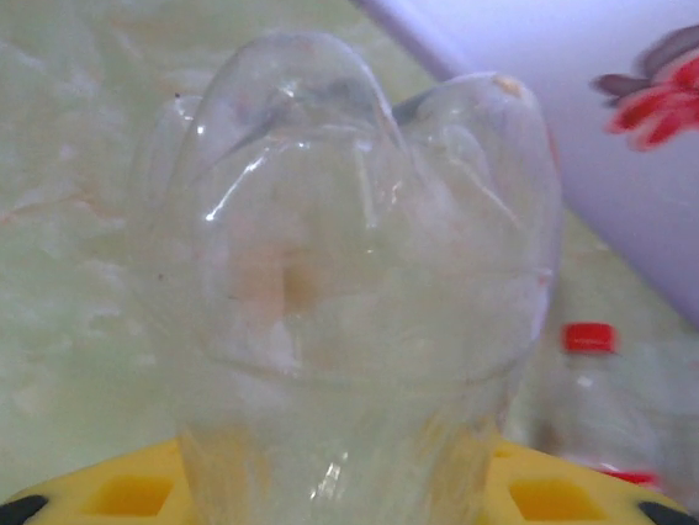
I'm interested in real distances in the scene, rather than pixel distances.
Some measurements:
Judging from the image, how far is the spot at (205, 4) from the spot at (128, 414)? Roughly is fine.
19 centimeters.
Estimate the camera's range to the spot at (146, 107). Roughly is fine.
21 centimeters.
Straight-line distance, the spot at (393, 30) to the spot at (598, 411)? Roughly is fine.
27 centimeters.
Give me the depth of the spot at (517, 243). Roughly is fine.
33 centimeters.
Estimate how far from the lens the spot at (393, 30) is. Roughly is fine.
31 centimeters.
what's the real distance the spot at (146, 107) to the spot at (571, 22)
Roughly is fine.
23 centimeters.
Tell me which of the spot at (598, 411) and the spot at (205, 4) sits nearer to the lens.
The spot at (205, 4).
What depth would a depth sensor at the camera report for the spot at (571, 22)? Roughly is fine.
28 centimeters.
